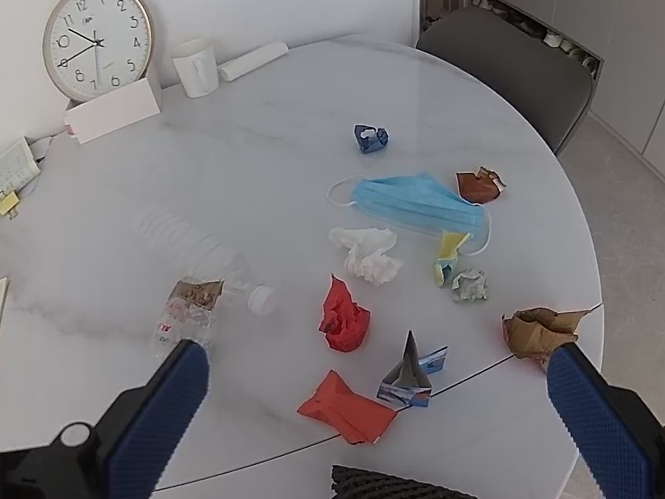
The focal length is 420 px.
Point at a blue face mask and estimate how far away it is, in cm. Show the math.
Position in the image: (416, 202)
Edge pixels: (411, 228), (431, 176)
Apparent size = √((431 − 411)² + (228 − 176)²) = 56 px
Real size ≈ 6.9 cm
Distance from the camera = focal length × real size / apparent size = 420 × 6.9 / 56 = 51.8 cm
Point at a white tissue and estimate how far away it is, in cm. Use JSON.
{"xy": [367, 260], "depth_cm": 45.7}
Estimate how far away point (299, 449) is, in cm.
35.8
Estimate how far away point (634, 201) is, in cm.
155.6
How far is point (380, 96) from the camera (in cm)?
71.9
